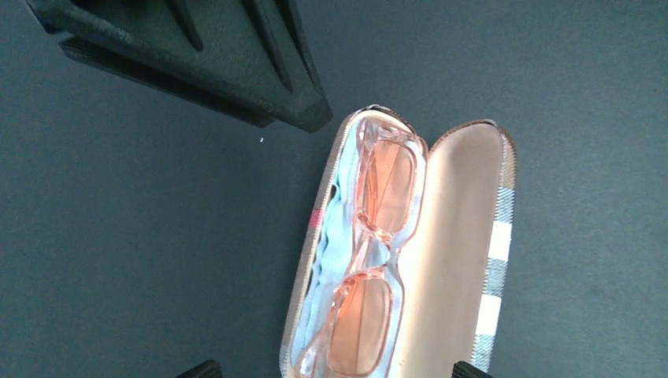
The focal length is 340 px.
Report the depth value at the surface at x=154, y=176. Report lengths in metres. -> 0.273 metres
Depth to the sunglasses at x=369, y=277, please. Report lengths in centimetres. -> 18.4 centimetres
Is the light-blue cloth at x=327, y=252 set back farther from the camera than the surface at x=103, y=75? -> No
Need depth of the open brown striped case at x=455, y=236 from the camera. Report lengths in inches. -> 7.4 inches
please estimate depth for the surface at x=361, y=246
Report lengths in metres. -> 0.183 metres
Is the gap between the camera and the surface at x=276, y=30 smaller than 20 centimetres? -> Yes
